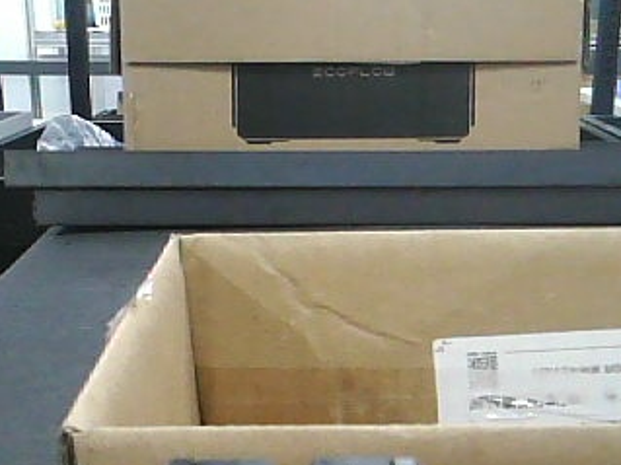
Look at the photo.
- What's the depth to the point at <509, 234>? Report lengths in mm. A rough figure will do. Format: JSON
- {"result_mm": 358}
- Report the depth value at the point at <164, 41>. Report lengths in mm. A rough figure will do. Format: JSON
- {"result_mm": 960}
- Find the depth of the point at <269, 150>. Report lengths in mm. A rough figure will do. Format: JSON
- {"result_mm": 967}
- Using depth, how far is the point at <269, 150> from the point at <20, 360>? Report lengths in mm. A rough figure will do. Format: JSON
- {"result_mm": 392}
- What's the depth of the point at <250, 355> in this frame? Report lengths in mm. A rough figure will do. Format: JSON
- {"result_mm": 356}
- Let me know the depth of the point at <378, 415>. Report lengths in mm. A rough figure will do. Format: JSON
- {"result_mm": 352}
